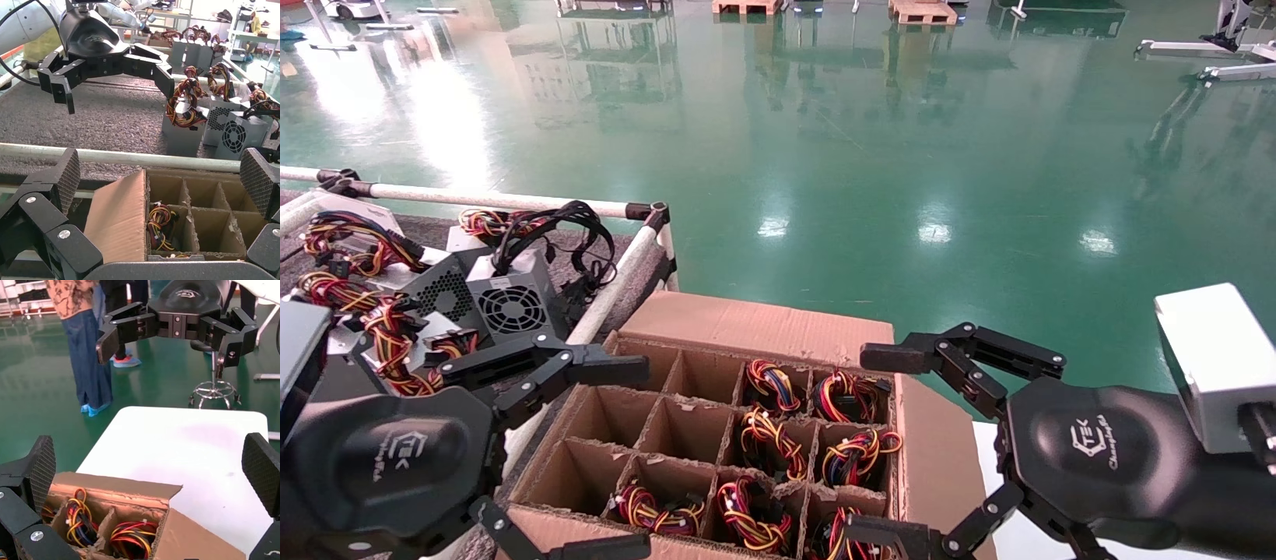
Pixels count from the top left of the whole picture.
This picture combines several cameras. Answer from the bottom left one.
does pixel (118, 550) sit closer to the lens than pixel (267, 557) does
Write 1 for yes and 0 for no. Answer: 0
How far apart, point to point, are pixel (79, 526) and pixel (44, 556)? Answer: about 14.3 inches
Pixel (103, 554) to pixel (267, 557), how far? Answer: about 14.2 inches
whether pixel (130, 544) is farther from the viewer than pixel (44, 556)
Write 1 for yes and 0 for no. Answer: 1
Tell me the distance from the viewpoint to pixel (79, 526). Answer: about 16.4 inches
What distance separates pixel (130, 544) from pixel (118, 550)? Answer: about 0.8 inches
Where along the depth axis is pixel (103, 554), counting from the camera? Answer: about 15.5 inches
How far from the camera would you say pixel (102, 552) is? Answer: about 16.2 inches
